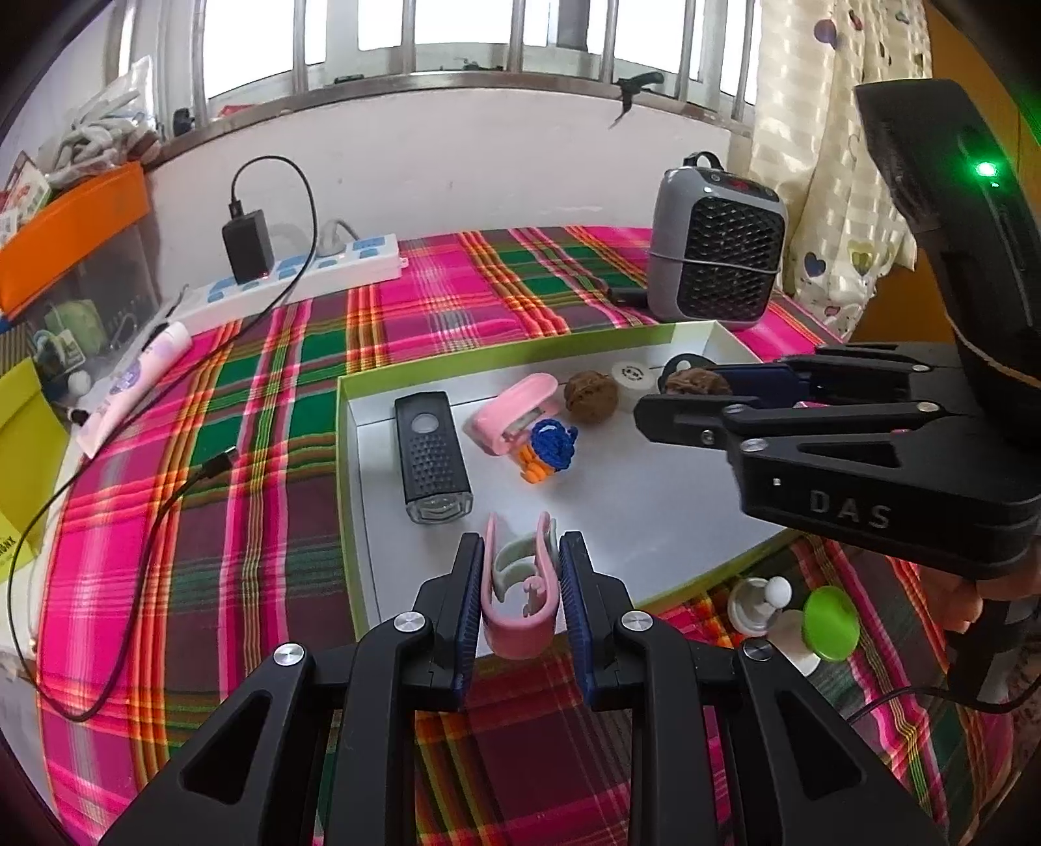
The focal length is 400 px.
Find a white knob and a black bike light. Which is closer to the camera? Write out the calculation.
White knob: pixel (777, 591), depth ≈ 11.8 cm
Black bike light: pixel (429, 455), depth ≈ 16.6 cm
Comparison: 11.8 < 16.6
Answer: white knob
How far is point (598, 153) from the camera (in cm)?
45.9
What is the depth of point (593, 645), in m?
0.072
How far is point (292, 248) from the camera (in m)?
0.421
